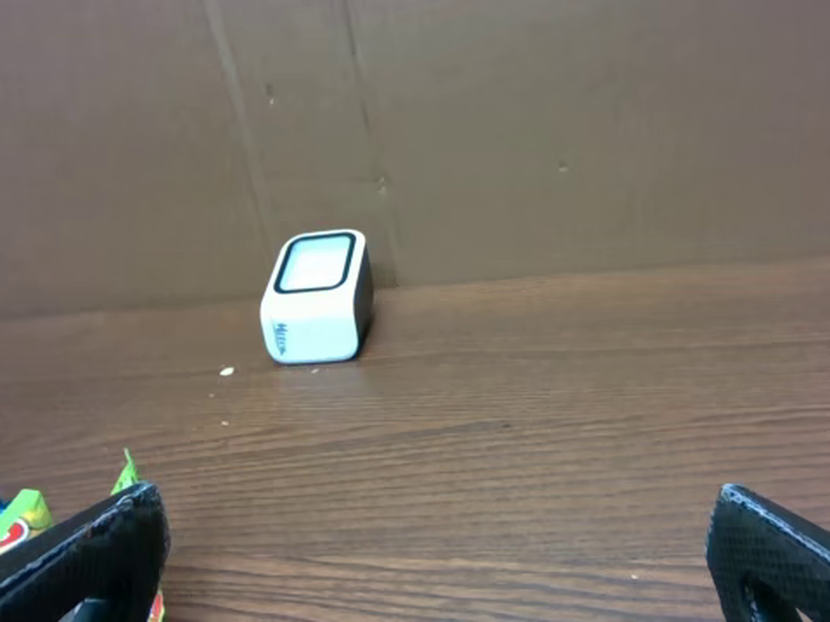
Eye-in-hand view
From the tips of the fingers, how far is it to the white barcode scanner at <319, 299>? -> 422 mm
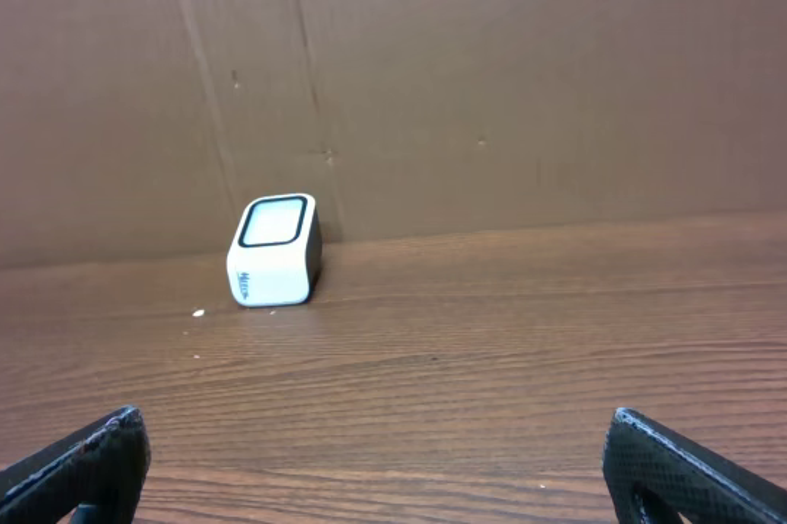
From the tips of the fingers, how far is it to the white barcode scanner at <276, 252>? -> 422 mm
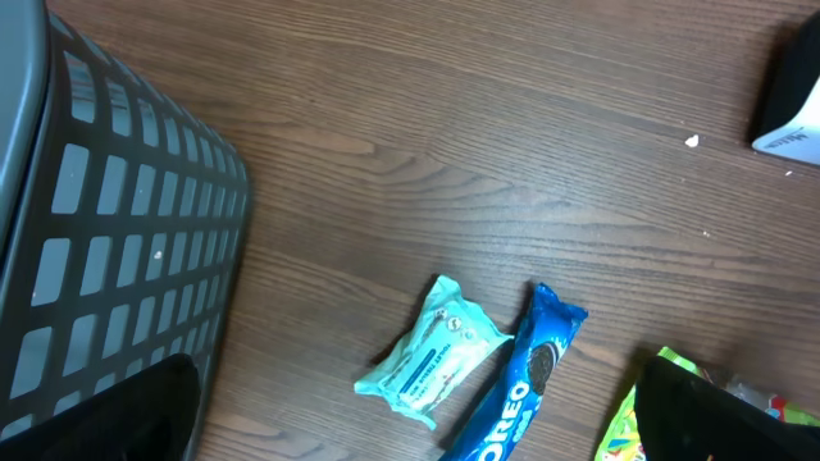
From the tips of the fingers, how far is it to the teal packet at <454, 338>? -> 271 mm
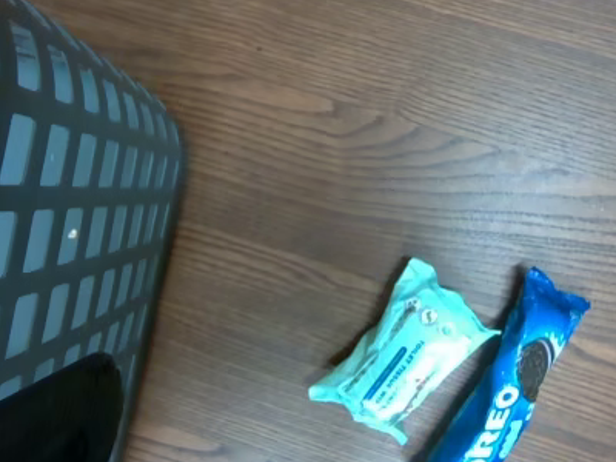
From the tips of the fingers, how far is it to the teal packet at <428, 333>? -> 270 mm
